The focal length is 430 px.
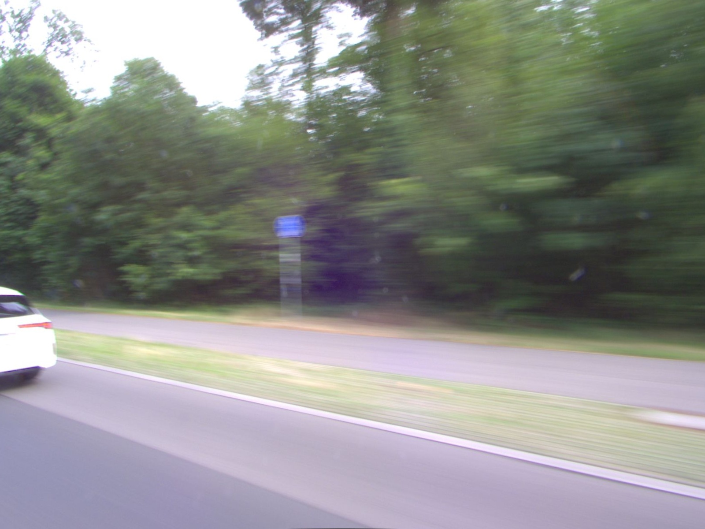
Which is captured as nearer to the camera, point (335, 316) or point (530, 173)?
point (530, 173)

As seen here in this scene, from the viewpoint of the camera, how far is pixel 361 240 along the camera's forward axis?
18.5 meters

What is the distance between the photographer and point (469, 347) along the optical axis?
8.71 metres

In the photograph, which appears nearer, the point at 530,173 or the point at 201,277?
the point at 530,173

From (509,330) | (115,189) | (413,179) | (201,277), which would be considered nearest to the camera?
(509,330)

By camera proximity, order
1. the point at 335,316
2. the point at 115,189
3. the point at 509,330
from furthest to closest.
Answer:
1. the point at 115,189
2. the point at 335,316
3. the point at 509,330

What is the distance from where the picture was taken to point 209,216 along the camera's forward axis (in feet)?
53.6

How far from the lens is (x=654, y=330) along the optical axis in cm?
931

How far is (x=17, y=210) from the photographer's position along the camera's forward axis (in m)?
22.1

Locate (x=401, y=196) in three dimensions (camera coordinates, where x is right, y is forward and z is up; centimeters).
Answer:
(120, 1075, 161)

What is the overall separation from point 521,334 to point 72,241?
19.6 meters

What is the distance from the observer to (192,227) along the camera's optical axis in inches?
681

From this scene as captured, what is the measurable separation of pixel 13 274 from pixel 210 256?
71.4 ft

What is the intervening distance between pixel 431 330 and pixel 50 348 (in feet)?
26.5

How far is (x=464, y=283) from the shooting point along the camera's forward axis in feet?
40.1

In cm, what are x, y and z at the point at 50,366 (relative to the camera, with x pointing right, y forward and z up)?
(-385, 539, -126)

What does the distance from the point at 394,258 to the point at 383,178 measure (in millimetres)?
2313

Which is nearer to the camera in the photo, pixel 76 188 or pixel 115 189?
pixel 76 188

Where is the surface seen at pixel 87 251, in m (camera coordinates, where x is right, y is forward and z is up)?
(-12.03, 19.29, 0.56)

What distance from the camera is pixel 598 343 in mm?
8928

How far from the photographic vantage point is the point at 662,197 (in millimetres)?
8282

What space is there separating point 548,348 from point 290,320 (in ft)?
24.6

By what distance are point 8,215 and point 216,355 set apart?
20817 millimetres
